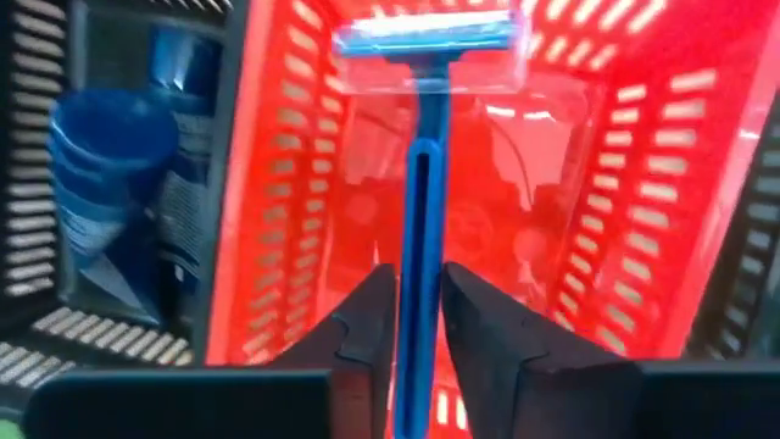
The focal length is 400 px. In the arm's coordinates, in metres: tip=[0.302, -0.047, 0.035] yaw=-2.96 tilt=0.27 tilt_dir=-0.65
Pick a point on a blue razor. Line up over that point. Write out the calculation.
Blue razor: at (419, 183)
Spot straight below the gripper: (426, 285)
Error right in the picture ~ -0.002 m
Error up in the picture ~ 0.029 m
Picture right, in the arm's axes = (cos(yaw), sin(yaw)) = (cos(-2.96), sin(-2.96)) = (-0.984, -0.181)
Picture up, in the arm's axes = (-sin(yaw), cos(yaw)) = (0.181, -0.984)
Move = error right * picture right + error up * picture up = -0.002 * (-0.984, -0.181) + 0.029 * (0.181, -0.984) = (0.007, -0.028) m
Target = tip + move = (0.302, -0.047) + (0.007, -0.028) = (0.309, -0.075) m
Length of the move = sqrt(0.007**2 + (-0.028)**2) = 0.029 m
Lined up already (within 0.02 m)? 0.029 >= 0.02, so no
